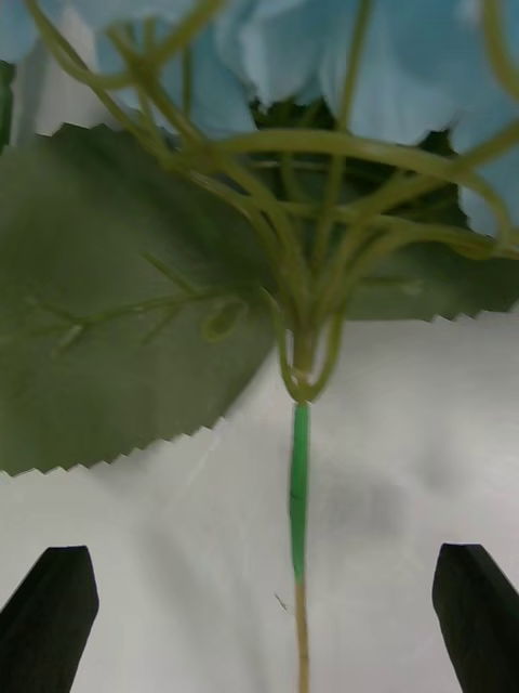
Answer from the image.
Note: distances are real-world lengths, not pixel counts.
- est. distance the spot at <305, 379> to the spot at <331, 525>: 4.7 centimetres
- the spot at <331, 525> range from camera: 12.8 centimetres
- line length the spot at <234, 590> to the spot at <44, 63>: 16.6 centimetres
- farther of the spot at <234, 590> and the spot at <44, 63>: the spot at <234, 590>
